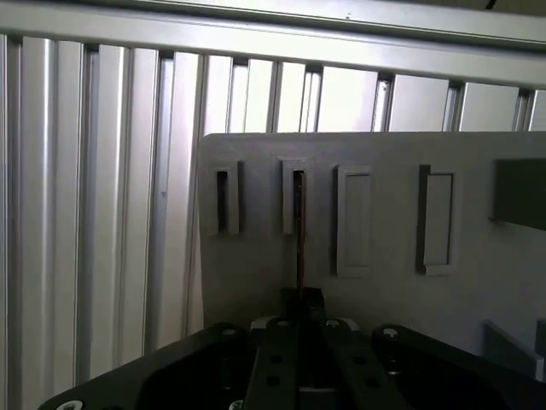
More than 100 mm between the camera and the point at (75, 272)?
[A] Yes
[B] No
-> [A]
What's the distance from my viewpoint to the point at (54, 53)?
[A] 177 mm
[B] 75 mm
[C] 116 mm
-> [A]
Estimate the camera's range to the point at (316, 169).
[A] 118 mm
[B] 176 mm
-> [B]
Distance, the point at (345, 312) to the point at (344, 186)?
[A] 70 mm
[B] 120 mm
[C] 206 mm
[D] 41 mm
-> [A]
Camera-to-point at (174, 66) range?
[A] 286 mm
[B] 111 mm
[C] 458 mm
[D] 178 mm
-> [D]
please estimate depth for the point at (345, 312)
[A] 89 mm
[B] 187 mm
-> [B]
